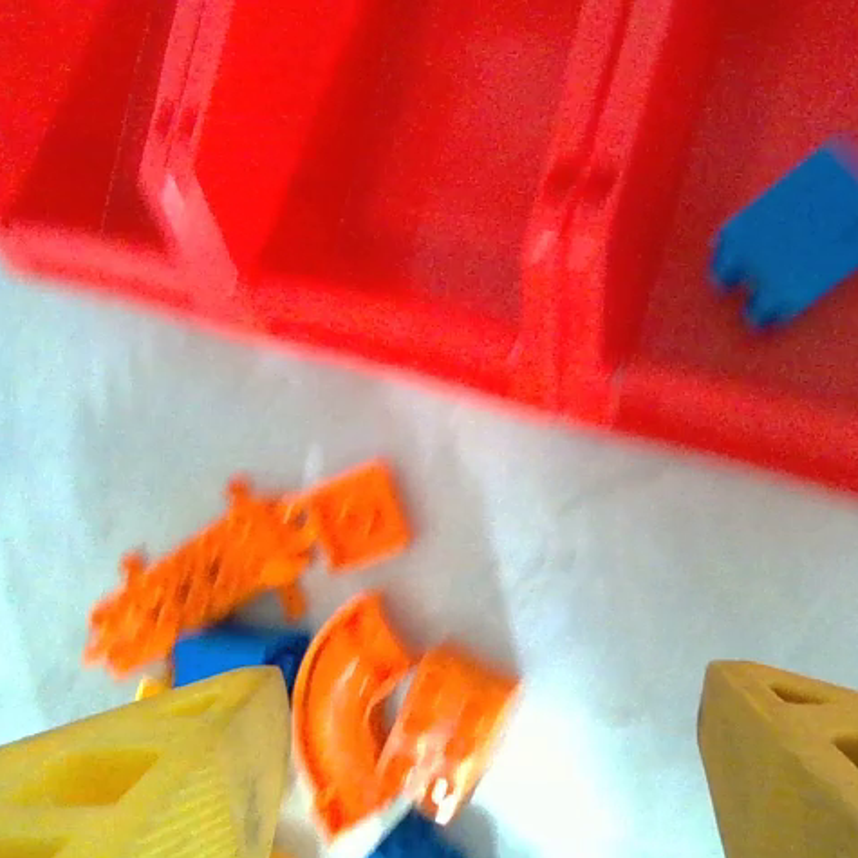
Sideways direction for the blue lego at <820, 224> to reach alignment with the gripper, in image terms: left.
The displacement taking the blue lego at <820, 224> to the orange lego at <443, 739>, expressed in the camera's left/right, up/down and forward/back, is 10 centimetres to the left, 16 centimetres down and 5 centimetres forward.
